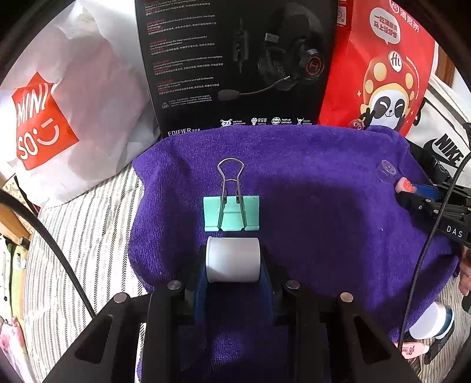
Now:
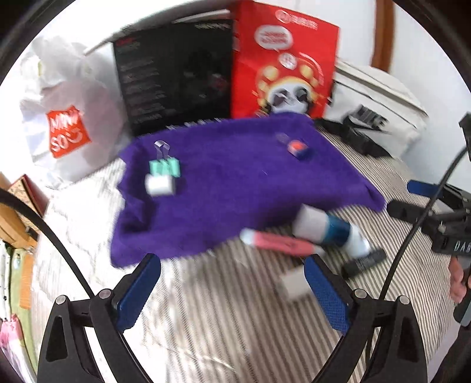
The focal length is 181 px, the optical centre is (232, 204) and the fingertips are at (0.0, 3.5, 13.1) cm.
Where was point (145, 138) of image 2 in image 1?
[183, 139]
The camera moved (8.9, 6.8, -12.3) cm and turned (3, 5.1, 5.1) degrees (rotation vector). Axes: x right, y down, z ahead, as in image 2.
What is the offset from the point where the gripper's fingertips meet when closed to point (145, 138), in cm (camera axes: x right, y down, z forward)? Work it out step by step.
Match in image 1: (183, 139)
Lens distortion: too large to triangulate
Estimated depth ~ 27.7 cm
Right of the camera ~ -15.3 cm
Down from the camera ~ -11.5 cm
Offset = (right, down, depth) - fingertips = (-15.3, -11.5, 27.7) - (0.0, 3.5, 13.1) = (-15.3, -15.0, 14.6) cm
Between the fingers? no
